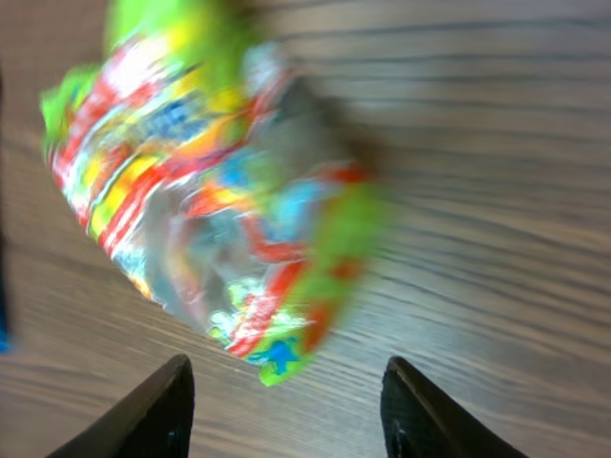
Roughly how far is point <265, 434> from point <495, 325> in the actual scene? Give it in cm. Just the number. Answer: 14.8
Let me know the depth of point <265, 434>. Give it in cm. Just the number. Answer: 24.1
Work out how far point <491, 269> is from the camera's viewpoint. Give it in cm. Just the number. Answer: 16.2
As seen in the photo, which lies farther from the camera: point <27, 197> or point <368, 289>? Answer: point <27, 197>
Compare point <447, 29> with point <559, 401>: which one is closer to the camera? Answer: point <447, 29>
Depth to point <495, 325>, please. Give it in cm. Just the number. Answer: 17.1
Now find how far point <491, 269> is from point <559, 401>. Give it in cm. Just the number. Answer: 6.7
